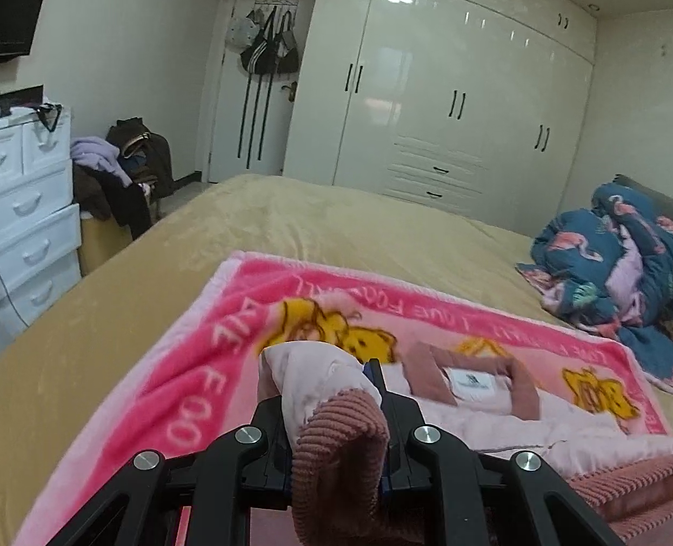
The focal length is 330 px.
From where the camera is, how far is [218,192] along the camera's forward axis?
1.16 m

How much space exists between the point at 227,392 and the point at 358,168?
2.32 m

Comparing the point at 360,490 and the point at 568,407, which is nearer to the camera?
the point at 360,490

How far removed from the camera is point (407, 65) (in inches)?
82.22

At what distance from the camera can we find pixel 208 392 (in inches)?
14.86

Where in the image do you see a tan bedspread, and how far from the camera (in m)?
(336,218), 1.158 m

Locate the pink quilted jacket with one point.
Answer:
(514,423)

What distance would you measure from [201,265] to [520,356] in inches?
27.28

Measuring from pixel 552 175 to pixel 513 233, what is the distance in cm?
136.9

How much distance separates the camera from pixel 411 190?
2.54 meters

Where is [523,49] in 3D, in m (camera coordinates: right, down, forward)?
(1.489, -1.821, 1.904)

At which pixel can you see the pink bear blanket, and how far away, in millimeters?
(206, 380), 390 millimeters

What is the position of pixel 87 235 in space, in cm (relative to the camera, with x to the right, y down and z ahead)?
(-110.6, -18.3, 117.3)

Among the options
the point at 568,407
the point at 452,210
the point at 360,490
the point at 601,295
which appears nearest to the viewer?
the point at 360,490

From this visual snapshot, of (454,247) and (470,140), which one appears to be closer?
(454,247)

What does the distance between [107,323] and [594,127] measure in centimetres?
325.8

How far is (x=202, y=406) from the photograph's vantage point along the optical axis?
35.9 centimetres

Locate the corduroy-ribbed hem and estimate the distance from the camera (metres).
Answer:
(341, 466), 0.072 metres

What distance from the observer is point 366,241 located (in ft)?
3.36

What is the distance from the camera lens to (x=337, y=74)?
2.15m

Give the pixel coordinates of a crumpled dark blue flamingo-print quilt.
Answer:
(622, 256)

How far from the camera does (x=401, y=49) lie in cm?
203.1
